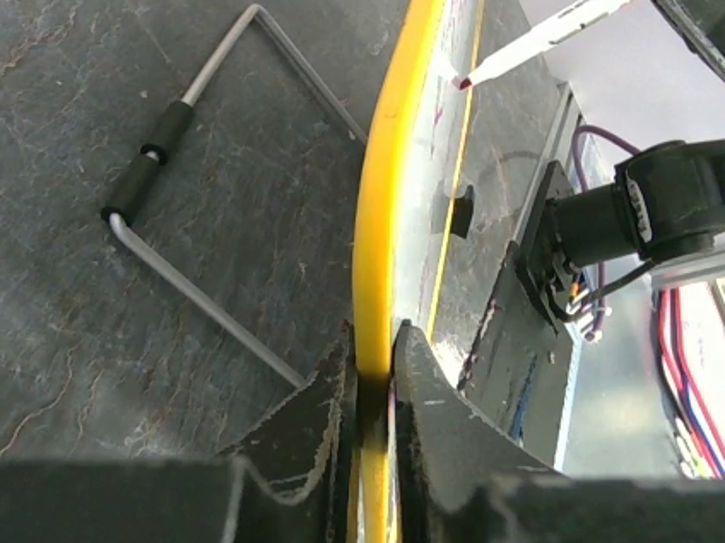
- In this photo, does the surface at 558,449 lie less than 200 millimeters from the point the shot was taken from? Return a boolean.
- False
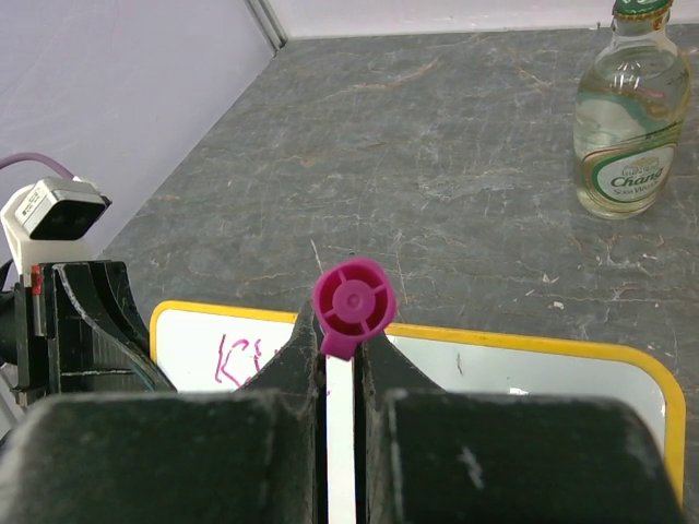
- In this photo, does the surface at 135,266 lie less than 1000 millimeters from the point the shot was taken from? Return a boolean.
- True
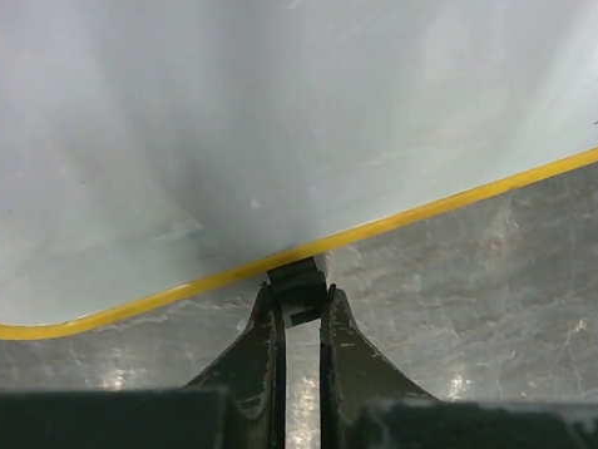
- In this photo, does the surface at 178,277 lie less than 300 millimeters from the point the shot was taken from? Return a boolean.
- True
